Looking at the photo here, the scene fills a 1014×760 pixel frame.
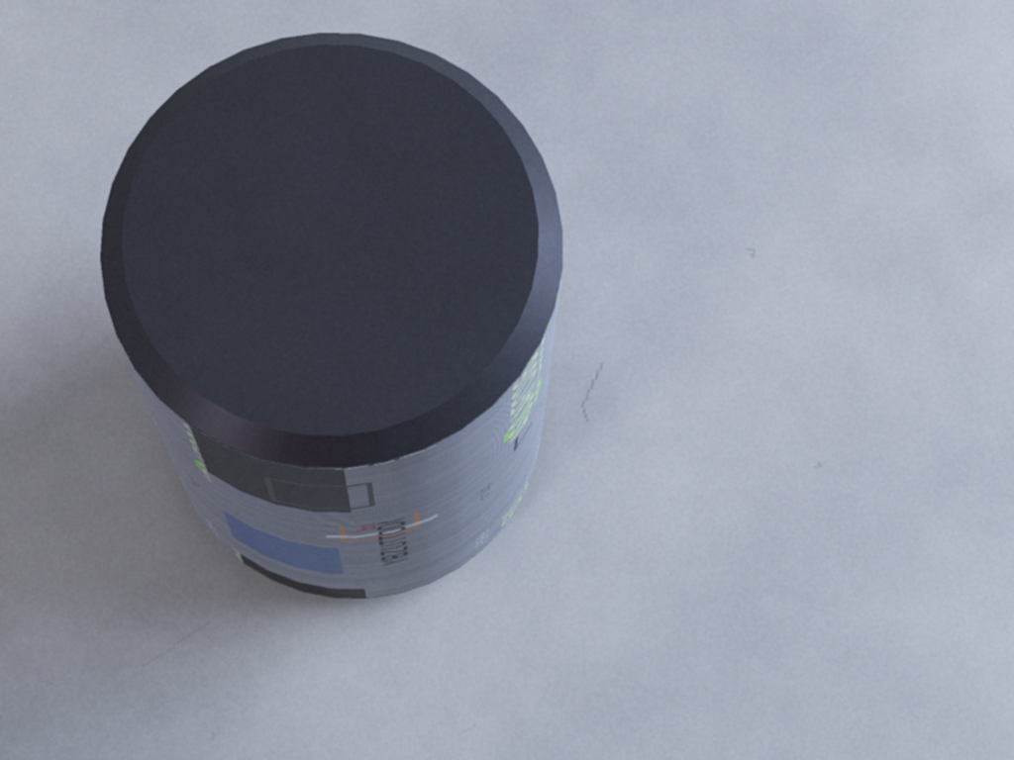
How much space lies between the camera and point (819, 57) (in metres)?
0.511

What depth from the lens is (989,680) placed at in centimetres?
47.3

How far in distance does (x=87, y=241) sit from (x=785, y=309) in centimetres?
14.5

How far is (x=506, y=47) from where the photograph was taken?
510 millimetres

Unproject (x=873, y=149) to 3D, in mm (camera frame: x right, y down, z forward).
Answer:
(77, -48, 505)

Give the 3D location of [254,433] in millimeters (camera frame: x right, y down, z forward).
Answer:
(-39, 8, 372)

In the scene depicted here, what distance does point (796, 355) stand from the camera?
1.612 feet

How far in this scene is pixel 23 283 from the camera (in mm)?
492

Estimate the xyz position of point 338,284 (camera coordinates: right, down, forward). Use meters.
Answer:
(-0.027, -0.015, 0.377)

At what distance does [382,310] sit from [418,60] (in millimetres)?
43

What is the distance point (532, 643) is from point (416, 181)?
125mm

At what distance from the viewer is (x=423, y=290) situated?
0.377 metres

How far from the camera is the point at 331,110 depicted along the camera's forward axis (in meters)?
0.386

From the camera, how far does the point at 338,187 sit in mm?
382

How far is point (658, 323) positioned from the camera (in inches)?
19.40

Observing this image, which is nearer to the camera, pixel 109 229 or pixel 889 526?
pixel 109 229

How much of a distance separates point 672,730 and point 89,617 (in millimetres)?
117

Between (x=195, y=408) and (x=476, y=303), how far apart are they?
0.047 meters

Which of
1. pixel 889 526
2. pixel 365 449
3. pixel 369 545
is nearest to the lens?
pixel 365 449

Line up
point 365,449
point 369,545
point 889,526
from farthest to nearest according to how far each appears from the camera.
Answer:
point 889,526, point 369,545, point 365,449

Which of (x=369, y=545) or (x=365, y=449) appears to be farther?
(x=369, y=545)

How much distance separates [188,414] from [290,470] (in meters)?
0.018
